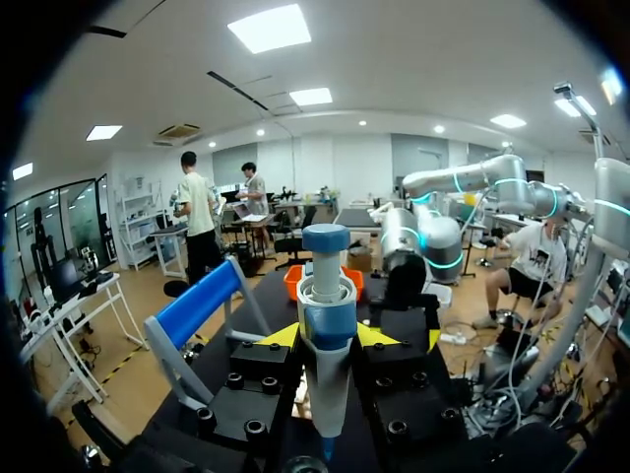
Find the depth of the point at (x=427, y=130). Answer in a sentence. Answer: From the lens, the point at (x=427, y=130) is about 4.18 m away.
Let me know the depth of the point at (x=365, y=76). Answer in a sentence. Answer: The range from the camera to the point at (x=365, y=76) is 2.03 m.
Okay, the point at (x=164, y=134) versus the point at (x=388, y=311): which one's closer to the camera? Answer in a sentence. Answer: Comparing the point at (x=164, y=134) and the point at (x=388, y=311), the smaller distance from the camera belongs to the point at (x=388, y=311).
